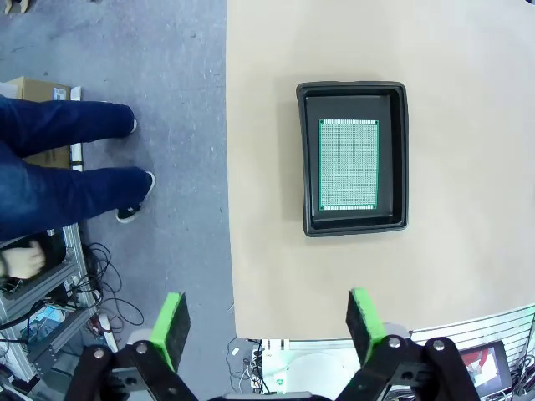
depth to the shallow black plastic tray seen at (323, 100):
36.6 centimeters
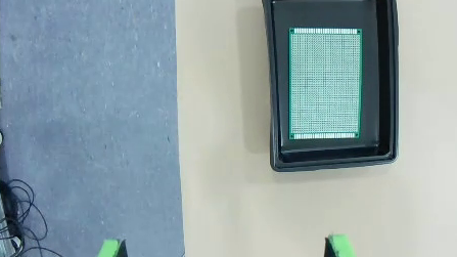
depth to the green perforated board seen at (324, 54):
37.7 centimeters
